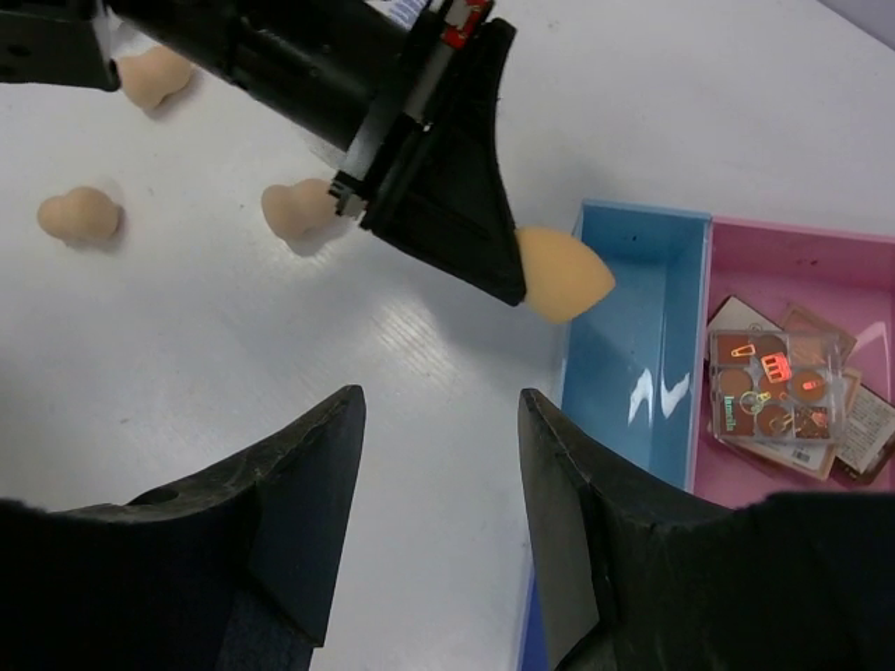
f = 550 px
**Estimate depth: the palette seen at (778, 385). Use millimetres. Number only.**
317

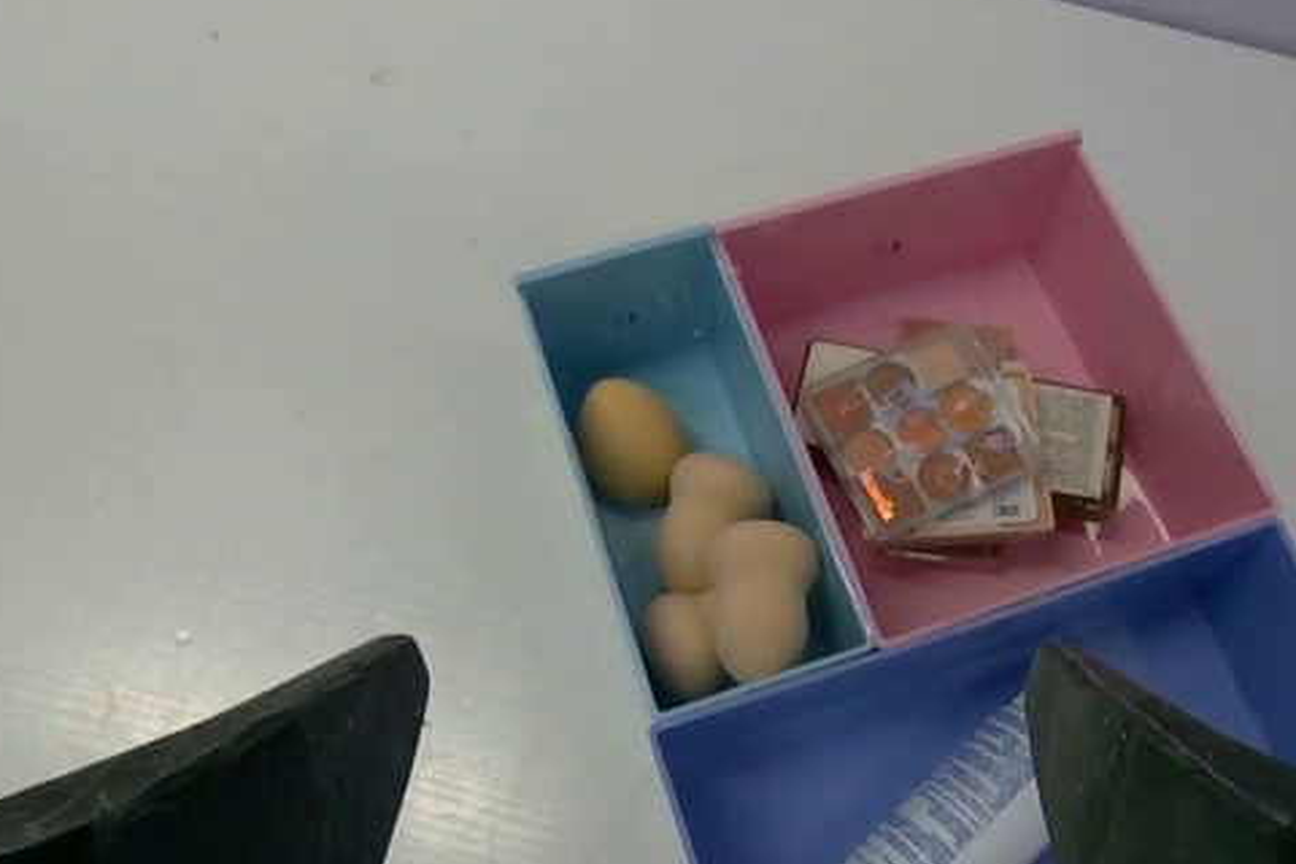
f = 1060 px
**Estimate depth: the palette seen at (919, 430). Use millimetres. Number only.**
389

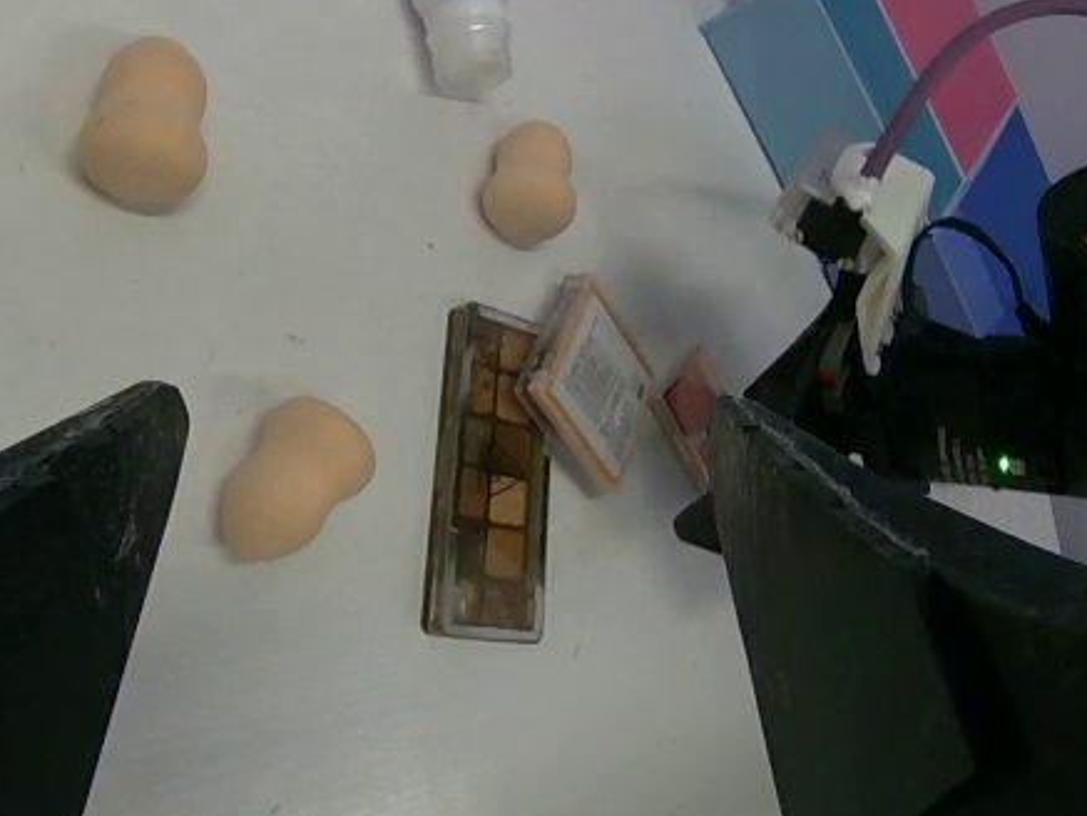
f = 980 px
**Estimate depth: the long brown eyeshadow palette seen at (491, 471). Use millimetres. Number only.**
388

